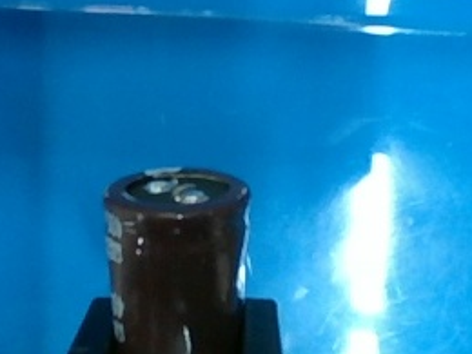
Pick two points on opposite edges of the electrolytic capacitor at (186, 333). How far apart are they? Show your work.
True size ≈ 2.5 cm
Edge pixels: (115, 333), (242, 333)
Size in the image = 242 - 115 = 127 px
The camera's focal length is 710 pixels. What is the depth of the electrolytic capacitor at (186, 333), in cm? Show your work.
Distance from the camera = focal length × true size / size in the image = 710 × 2.5 / 127 = 14.0 cm
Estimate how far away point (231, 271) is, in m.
0.138
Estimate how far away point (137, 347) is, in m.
0.137
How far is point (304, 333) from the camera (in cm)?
19.5
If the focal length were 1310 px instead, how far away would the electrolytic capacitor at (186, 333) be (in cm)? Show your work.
Distance from the camera = focal length × true size / size in the image = 1310 × 2.5 / 127 = 25.8 cm
